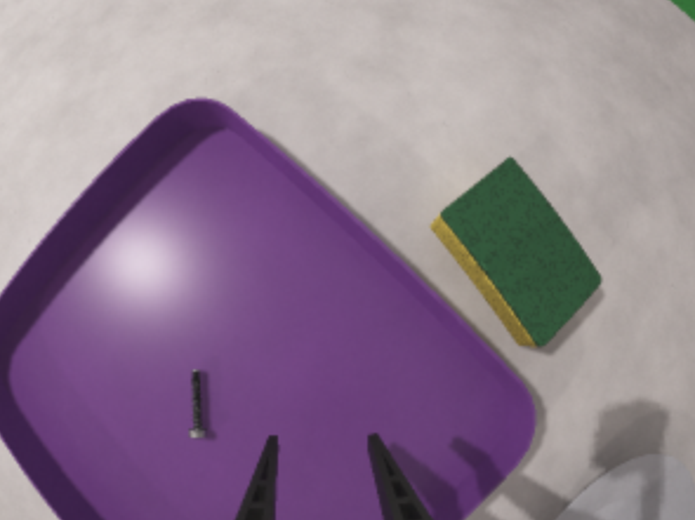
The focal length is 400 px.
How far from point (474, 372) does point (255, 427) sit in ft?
0.45

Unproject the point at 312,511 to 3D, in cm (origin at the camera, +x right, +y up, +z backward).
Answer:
(-1.8, -15.5, -21.2)

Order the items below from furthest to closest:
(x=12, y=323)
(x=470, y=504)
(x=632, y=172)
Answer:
(x=632, y=172)
(x=12, y=323)
(x=470, y=504)

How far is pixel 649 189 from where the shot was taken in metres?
0.27

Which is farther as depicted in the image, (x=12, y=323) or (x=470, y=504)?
(x=12, y=323)

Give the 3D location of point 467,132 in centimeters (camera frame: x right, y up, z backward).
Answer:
(8.6, 9.0, -26.6)

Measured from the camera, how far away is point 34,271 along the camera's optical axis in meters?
0.21

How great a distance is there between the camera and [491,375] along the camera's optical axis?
0.23m

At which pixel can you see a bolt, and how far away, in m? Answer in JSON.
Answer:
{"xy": [196, 408], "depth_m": 0.214}

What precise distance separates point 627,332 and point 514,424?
0.12m

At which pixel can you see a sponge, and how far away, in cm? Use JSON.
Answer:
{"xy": [519, 252], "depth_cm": 21.8}

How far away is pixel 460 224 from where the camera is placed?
0.22 meters

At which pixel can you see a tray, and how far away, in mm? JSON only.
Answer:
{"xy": [267, 361], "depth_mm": 229}

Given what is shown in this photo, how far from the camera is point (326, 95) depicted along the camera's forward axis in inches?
10.53

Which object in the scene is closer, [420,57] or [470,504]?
[470,504]

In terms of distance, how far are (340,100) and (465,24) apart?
0.14m

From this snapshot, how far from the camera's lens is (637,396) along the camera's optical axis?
23.5cm

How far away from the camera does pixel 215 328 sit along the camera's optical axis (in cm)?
23.1

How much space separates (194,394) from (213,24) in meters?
0.28

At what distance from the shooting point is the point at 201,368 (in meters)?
0.23
